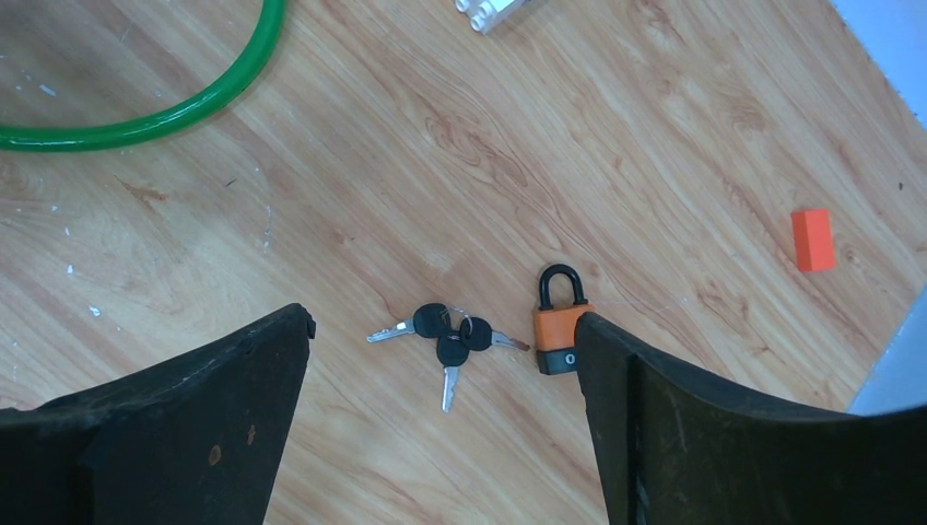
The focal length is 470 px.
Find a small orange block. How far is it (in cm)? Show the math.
Pixel: (809, 221)
Endpoints: (810, 210), (817, 270)
Size in the image = sqrt((817 - 810)**2 + (270 - 210)**2) = 60 px
True size ~ 5.1 cm
Depth = focal length * true size / size in the image = 470 * 5.1 / 60 = 40.0 cm
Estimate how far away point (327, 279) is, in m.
0.296
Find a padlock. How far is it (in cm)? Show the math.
Pixel: (554, 322)
Endpoints: (555, 373), (570, 267)
Size in the image = sqrt((570 - 555)**2 + (373 - 267)**2) = 107 px
True size ~ 7.4 cm
Depth = focal length * true size / size in the image = 470 * 7.4 / 107 = 32.5 cm
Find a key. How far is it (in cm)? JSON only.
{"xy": [430, 323], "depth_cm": 30.5}
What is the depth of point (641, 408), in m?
0.091
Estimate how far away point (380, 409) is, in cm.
30.3
